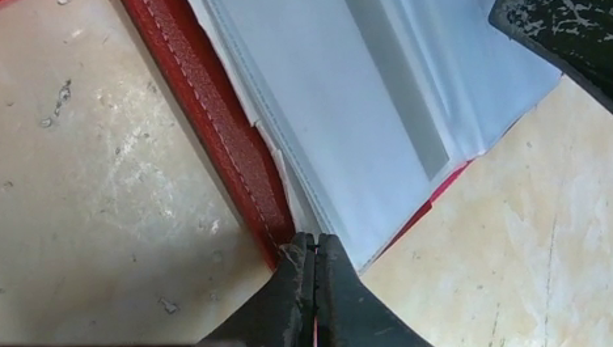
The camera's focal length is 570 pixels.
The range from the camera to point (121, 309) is 13 centimetres.
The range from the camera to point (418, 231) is 19 centimetres.
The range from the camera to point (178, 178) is 14 centimetres.
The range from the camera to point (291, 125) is 15 centimetres.
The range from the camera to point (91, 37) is 12 centimetres.
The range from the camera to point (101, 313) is 12 centimetres.
